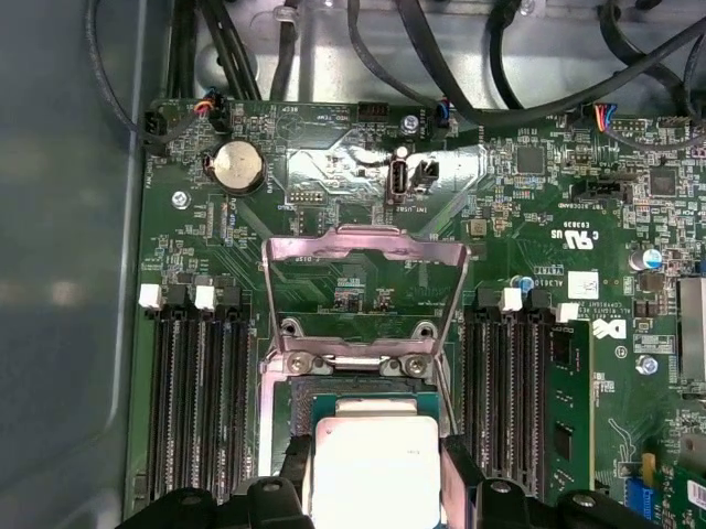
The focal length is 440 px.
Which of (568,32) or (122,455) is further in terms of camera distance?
(568,32)

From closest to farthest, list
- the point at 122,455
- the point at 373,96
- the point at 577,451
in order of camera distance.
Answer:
the point at 577,451
the point at 122,455
the point at 373,96

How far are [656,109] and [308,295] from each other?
184 millimetres

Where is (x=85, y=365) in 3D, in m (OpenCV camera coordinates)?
(-0.092, 0.033, 0.149)

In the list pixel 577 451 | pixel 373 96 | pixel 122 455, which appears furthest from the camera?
pixel 373 96

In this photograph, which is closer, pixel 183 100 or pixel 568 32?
pixel 183 100

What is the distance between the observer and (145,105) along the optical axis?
0.182m

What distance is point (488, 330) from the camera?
0.177m

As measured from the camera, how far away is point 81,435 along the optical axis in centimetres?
14.7

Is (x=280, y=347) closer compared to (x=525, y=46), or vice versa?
(x=280, y=347)

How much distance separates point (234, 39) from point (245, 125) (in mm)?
45

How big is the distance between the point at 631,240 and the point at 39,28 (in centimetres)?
22.4

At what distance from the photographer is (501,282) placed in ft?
0.599

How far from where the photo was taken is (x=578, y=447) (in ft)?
0.497

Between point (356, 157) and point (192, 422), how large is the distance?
0.127m

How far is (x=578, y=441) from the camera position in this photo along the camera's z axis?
0.498 feet

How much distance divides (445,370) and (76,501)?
0.140m

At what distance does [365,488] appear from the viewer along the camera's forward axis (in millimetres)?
147

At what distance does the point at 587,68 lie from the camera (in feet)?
0.670

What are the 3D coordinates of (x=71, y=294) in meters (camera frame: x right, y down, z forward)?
(-0.090, 0.008, 0.139)

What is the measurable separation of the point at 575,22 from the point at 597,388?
0.170m

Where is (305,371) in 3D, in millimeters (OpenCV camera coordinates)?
(-18, 40, 172)

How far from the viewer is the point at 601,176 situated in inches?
7.29
